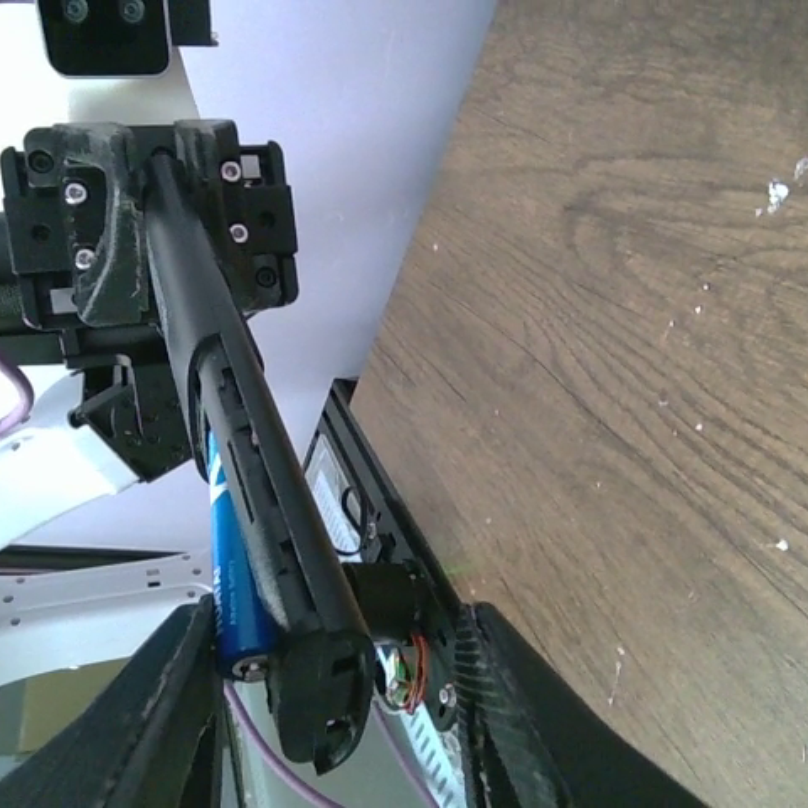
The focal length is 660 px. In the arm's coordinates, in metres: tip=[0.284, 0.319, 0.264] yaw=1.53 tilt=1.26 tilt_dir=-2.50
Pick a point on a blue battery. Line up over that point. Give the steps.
Blue battery: at (244, 623)
Where the gripper would land: (366, 641)
Error right in the picture ≈ 0.005 m (as if seen from straight overhead; perspective puts the point's pixel left of the landing spot)
Error up in the picture ≈ 0.002 m
Picture right, in the arm's axes = (cos(yaw), sin(yaw)) = (cos(1.53), sin(1.53)) = (0.041, 0.999)
Picture up, in the arm's axes = (-sin(yaw), cos(yaw)) = (-0.999, 0.041)
Move = error right * picture right + error up * picture up = 0.005 * (0.041, 0.999) + 0.002 * (-0.999, 0.041) = (-0.002, 0.005) m
Goal = tip + move = (0.284, 0.319) + (-0.002, 0.005) = (0.282, 0.324) m
Length of the move = sqrt((-0.002)^2 + 0.005^2) = 0.005 m
Lined up already (within 0.02 m)? 0.005 < 0.02, so yes
